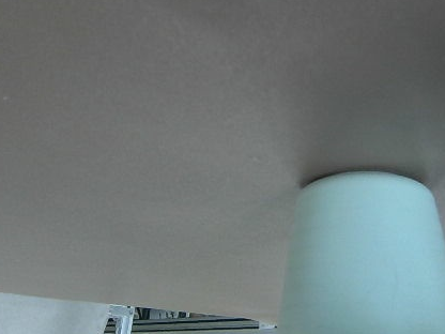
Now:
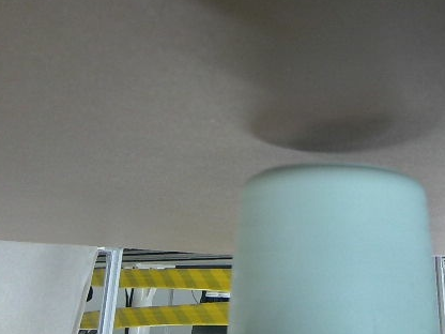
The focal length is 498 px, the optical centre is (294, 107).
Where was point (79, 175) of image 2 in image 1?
[129, 210]
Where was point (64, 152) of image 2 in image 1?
[125, 186]
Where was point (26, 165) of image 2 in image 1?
[88, 199]
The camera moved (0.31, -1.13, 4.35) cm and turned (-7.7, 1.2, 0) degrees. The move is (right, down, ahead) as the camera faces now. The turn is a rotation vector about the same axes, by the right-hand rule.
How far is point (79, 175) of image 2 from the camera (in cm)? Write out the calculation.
Same point in image 1: (129, 210)
Lens distortion: small
With the camera's turn undone = (129, 210) rotated by (7.7, -1.2, 0) degrees = (120, 142)
Disparity in x = 120 - 79 = 41 px
Pixels from centre = 120 - 294 = -174 px
Depth = (focal length * move right - pixels from centre * move ahead) / disparity = (498 * 0.31 - (-174) * 4.35) / 41 = (154.38 - (-756.9)) / 41 = 911.28 / 41 = 22.2 cm
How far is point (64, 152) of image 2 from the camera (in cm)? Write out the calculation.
Same point in image 1: (125, 186)
Lens distortion: small
With the camera's turn undone = (125, 186) rotated by (7.7, -1.2, 0) degrees = (115, 119)
Disparity in x = 115 - 64 = 51 px
Pixels from centre = 115 - 294 = -179 px
Depth = (focal length * move right - pixels from centre * move ahead) / disparity = (498 * 0.31 - (-179) * 4.35) / 51 = (154.38 - (-778.65)) / 51 = 933.03 / 51 = 18.3 cm
